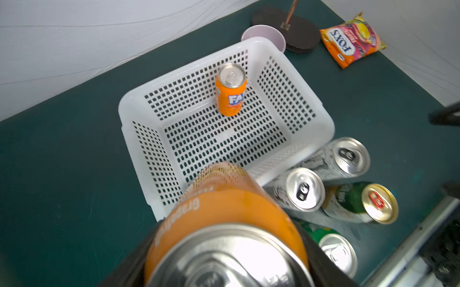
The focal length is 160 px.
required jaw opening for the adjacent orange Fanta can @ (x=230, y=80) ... 0.056m
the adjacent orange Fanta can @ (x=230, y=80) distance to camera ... 0.301m
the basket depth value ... 0.387m
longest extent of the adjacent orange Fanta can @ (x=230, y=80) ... 0.112m
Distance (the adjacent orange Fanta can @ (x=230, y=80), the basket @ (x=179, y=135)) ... 0.176m
